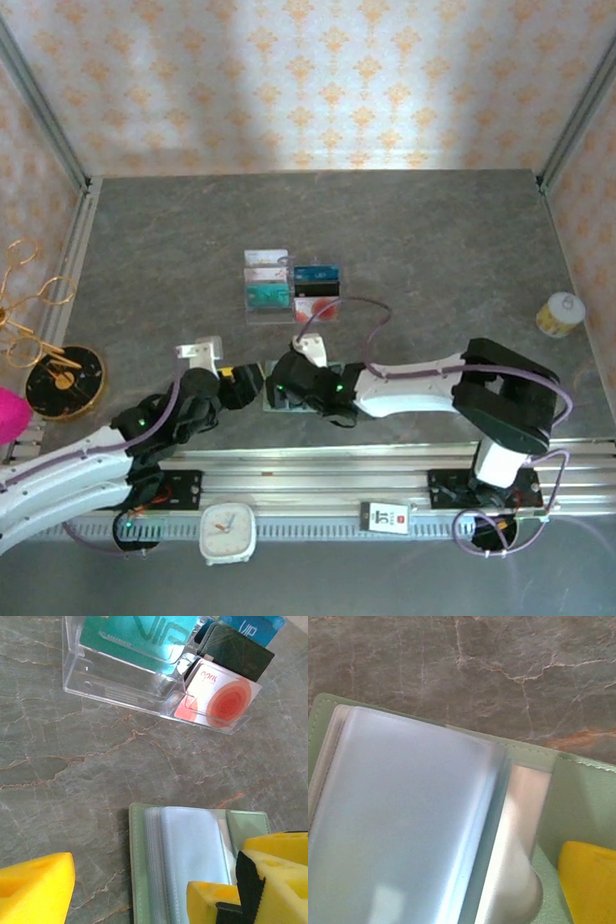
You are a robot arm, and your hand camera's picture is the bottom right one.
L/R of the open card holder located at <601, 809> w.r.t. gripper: right
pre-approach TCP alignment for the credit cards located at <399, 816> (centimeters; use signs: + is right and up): [-0.9, 0.8]
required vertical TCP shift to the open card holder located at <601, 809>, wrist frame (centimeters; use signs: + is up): 0.9
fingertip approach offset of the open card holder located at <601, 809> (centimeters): 1.3
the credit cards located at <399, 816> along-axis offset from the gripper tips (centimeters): 1.0
